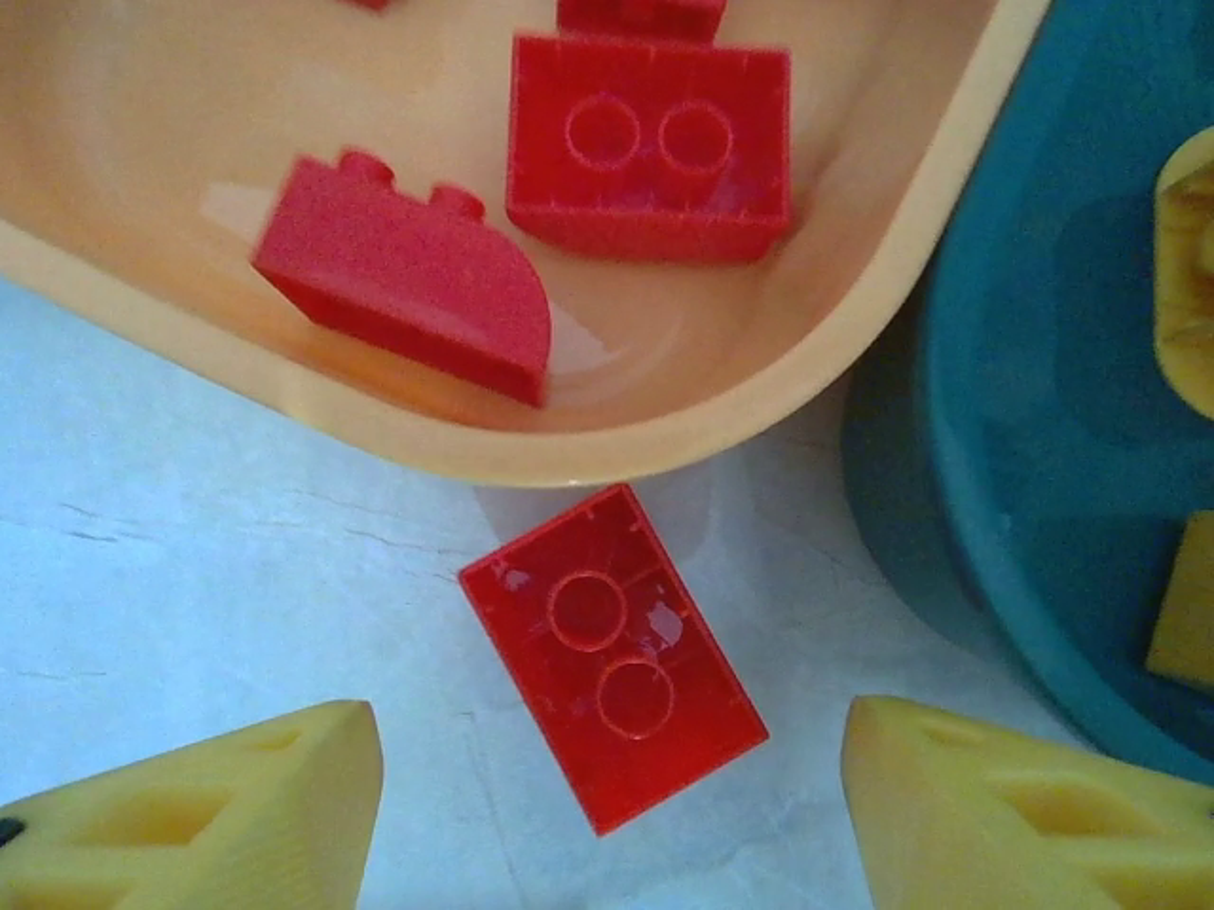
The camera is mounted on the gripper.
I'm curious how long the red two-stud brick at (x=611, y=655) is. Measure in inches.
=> 1.9 in
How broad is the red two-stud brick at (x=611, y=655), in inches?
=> 1.2 in
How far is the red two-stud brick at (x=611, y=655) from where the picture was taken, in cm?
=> 12.1 cm
